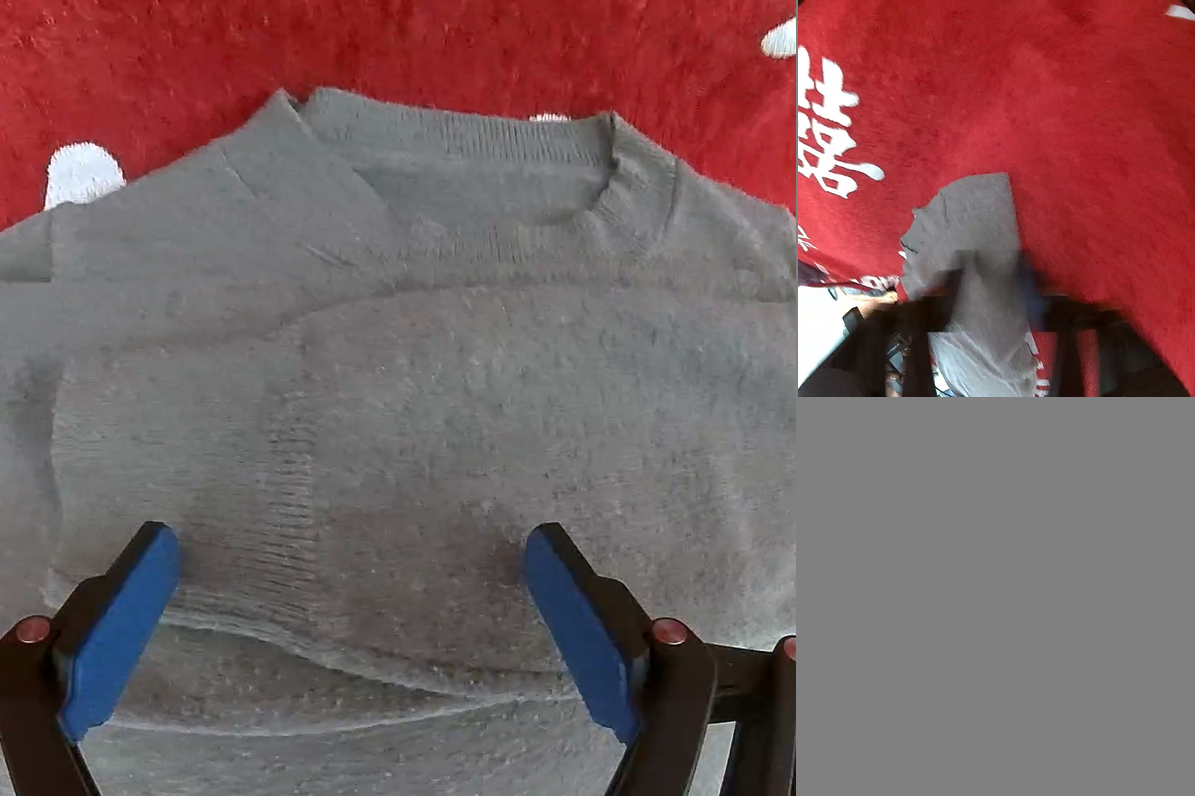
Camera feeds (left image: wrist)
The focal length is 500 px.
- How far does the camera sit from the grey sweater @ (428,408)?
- 13.1 cm
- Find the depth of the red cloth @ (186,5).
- 10.8 cm
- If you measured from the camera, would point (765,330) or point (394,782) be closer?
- Point (394,782)
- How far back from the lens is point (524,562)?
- 11.9 cm
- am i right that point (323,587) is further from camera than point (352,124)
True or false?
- False
